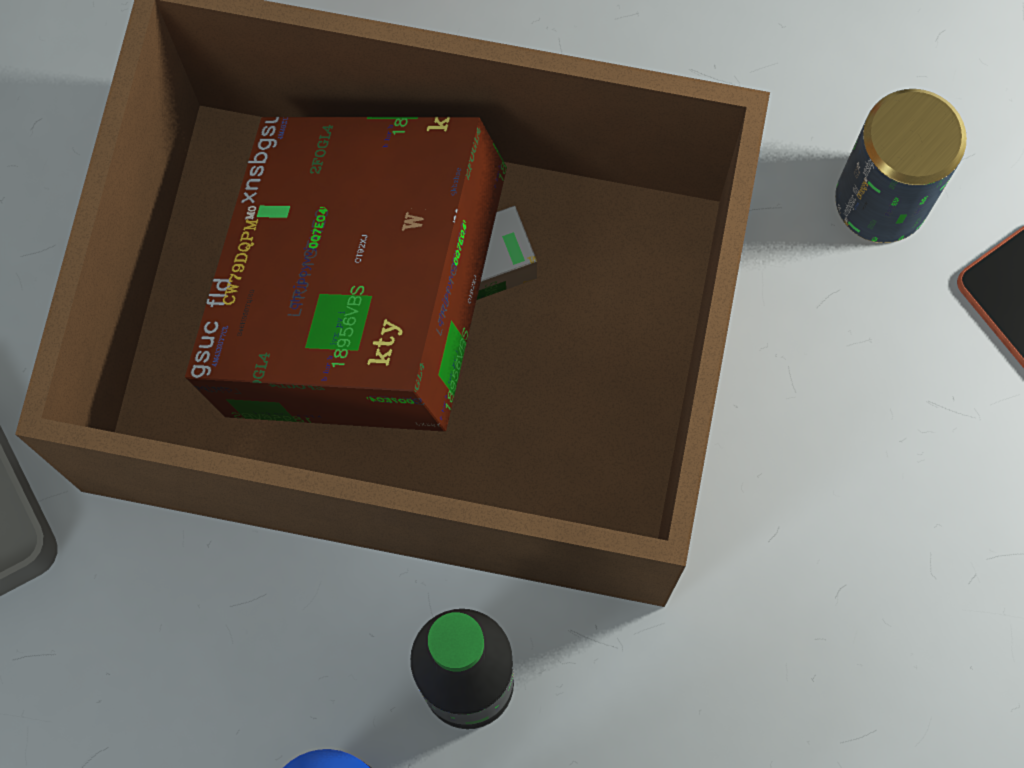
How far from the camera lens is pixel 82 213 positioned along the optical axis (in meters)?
1.14

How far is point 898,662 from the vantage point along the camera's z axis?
1.23 metres

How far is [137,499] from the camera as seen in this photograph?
1.25 metres

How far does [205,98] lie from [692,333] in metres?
0.38

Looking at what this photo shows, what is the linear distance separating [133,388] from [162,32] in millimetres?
244

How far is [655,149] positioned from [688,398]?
0.17 m

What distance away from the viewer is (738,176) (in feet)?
3.74

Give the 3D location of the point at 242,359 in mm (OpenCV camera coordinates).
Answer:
(-169, -15, 1174)

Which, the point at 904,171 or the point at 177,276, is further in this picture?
the point at 177,276

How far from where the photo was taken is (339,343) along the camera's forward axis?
1157 millimetres

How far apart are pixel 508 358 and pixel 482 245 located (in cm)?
9.9

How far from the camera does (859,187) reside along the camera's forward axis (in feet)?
4.08

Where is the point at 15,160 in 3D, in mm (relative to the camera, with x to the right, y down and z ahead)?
(-352, -158, 1327)

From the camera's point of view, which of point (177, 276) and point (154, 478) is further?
point (177, 276)

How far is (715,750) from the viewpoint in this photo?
121.9 cm

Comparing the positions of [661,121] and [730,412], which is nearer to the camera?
[661,121]

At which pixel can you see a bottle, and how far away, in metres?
(463, 668), 1.011 metres

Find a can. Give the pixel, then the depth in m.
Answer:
(900, 165), 1.191 m

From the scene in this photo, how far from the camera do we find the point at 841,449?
1.27 metres
